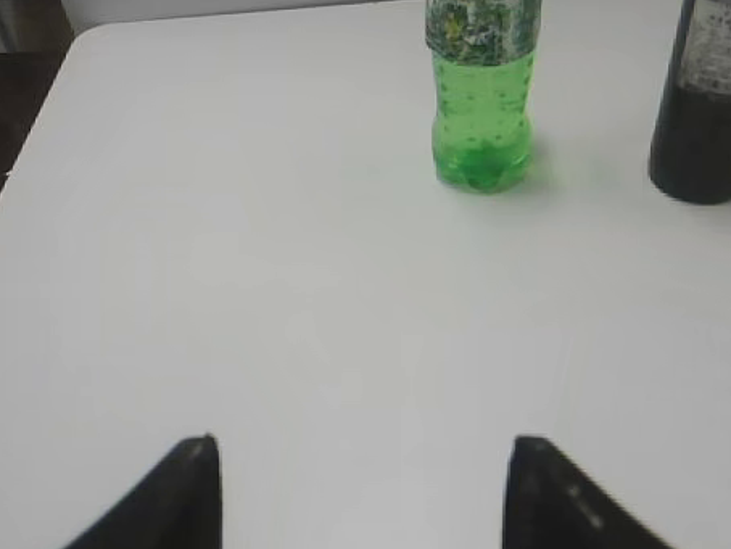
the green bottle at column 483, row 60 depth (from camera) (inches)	15.4
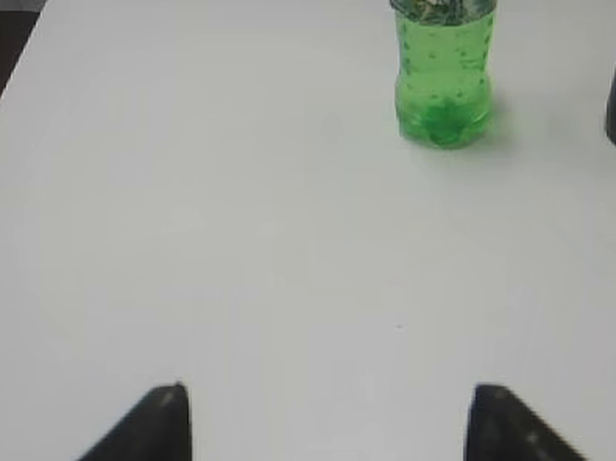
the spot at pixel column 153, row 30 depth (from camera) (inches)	22.1
